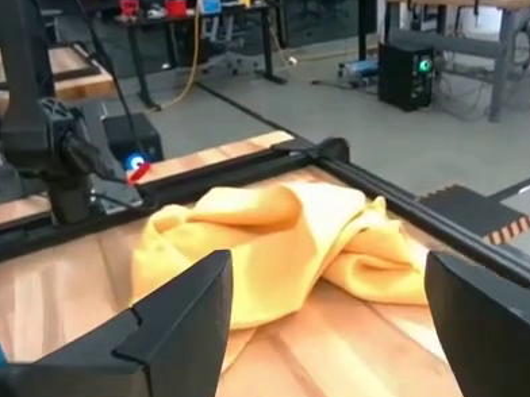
lateral delta fingertips to the cloth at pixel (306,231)
(in centimeters)
Answer: left: 0.4 cm
